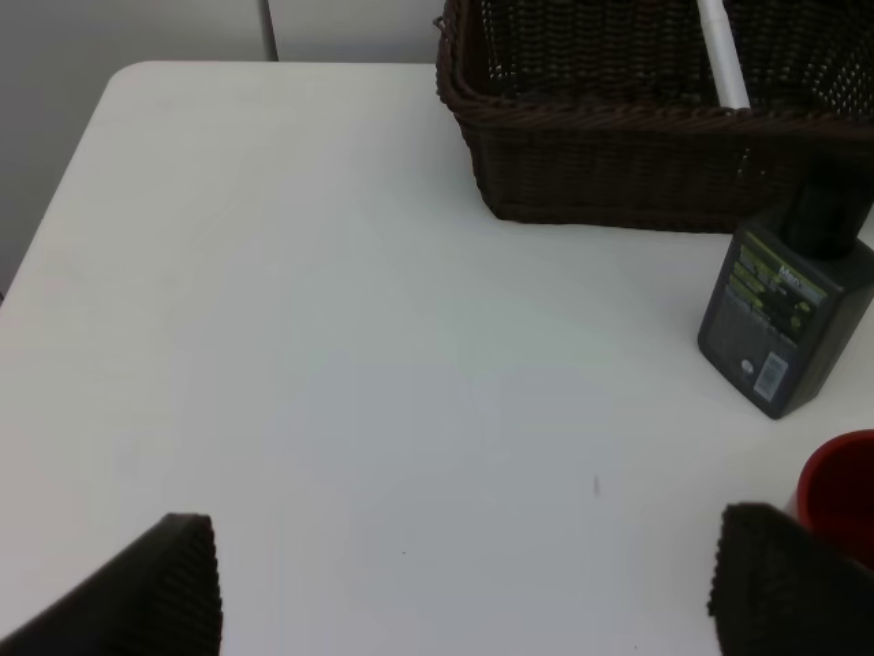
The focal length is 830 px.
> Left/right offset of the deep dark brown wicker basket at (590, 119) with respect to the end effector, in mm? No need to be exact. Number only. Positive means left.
-80
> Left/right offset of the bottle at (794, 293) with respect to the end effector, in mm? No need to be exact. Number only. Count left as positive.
-165
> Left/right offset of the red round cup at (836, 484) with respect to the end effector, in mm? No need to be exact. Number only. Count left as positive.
-170
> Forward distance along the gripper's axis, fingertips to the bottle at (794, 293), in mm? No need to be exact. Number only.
271
